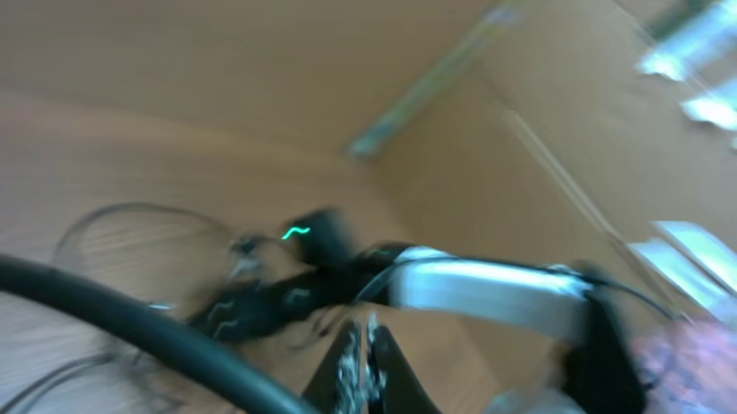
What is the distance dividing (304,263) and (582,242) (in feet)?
2.272

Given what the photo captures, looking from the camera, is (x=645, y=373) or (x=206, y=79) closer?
(x=645, y=373)

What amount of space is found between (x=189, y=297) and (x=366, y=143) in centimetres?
71.0

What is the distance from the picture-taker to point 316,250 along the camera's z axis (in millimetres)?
468

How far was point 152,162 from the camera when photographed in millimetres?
647

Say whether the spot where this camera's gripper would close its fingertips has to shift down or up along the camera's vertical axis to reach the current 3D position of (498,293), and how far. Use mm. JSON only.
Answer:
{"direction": "down", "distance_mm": 54}

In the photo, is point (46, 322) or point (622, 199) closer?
point (46, 322)

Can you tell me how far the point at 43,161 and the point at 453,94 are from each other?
87.6cm

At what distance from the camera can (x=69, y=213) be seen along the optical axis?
0.496m

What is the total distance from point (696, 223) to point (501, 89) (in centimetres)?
50.8

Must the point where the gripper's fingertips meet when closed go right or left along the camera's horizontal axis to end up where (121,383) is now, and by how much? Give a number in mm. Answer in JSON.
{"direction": "left", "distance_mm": 281}

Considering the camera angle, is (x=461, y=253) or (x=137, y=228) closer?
(x=137, y=228)

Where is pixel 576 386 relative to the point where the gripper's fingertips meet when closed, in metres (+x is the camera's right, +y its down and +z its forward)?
(0.194, 0.135, 0.252)

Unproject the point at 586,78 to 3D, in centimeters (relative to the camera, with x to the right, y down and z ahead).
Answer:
(49.3, -29.4, 84.4)

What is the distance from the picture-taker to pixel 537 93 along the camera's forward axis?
2.952ft

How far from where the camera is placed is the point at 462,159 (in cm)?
100.3

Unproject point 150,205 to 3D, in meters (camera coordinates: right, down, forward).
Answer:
(-0.349, -0.004, 0.591)

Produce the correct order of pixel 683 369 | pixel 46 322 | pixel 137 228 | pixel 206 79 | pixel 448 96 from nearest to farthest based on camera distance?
pixel 46 322 < pixel 137 228 < pixel 206 79 < pixel 683 369 < pixel 448 96

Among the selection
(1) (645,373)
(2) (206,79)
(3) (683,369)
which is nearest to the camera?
(1) (645,373)

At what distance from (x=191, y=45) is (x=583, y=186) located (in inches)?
33.91

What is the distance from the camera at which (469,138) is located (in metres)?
0.991

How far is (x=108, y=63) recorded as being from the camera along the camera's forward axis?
607 millimetres

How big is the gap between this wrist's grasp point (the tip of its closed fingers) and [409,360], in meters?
0.763

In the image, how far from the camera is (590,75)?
2.756 feet

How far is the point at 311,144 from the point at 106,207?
0.552 m

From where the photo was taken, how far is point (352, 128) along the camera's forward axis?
3.429ft

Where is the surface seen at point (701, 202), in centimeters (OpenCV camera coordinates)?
(67.3, -0.9, 75.1)
